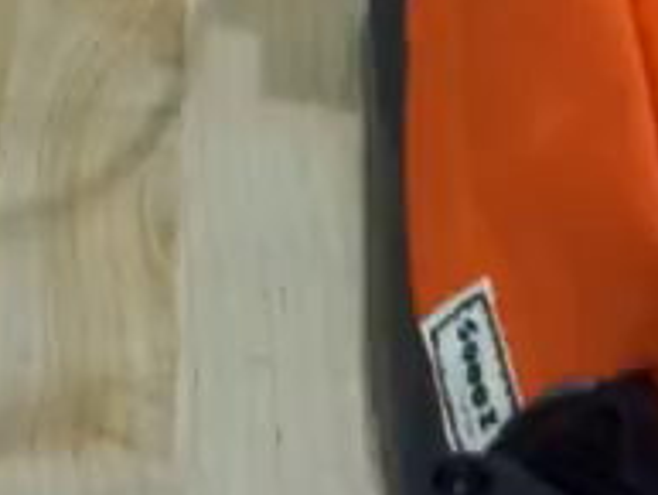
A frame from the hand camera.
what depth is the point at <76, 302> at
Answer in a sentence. The camera is separated from the point at <76, 302> by 0.290 m.
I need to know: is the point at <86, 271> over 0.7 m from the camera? No.
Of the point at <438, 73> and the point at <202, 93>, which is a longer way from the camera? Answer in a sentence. Measured from the camera, the farther of the point at <438, 73> and the point at <202, 93> is the point at <202, 93>.
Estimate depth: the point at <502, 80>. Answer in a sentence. Looking through the camera, the point at <502, 80> is about 0.243 m away.
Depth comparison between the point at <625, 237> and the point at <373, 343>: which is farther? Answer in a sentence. Between the point at <625, 237> and the point at <373, 343>, the object deeper in the scene is the point at <373, 343>.
